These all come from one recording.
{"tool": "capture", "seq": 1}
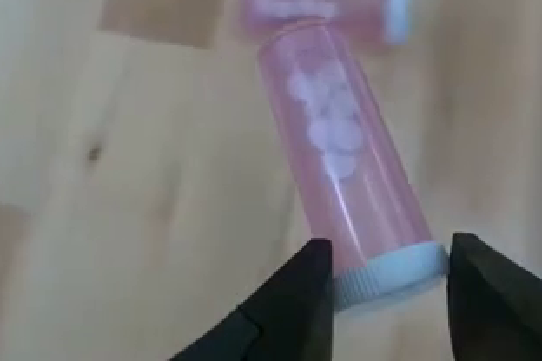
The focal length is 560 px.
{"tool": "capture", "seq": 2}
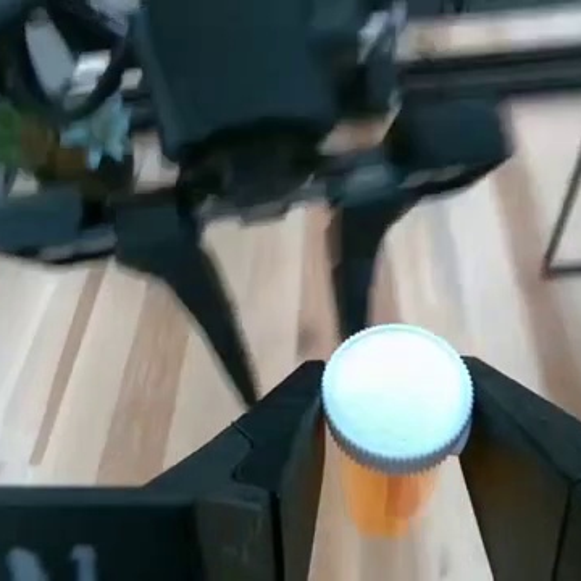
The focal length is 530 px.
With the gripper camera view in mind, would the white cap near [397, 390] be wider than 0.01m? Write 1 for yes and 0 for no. 1
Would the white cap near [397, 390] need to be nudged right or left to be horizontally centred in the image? Left
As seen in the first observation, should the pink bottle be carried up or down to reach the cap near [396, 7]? Up
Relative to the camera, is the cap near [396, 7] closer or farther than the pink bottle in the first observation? Farther
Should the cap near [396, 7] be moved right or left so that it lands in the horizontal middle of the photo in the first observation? Left
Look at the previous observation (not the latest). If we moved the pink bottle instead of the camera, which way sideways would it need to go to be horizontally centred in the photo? Left
